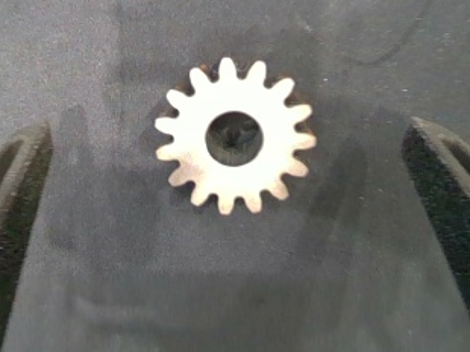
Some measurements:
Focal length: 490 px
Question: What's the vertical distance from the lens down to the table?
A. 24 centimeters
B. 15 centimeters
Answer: B

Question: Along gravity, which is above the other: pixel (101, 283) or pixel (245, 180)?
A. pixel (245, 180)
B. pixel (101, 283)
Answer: A

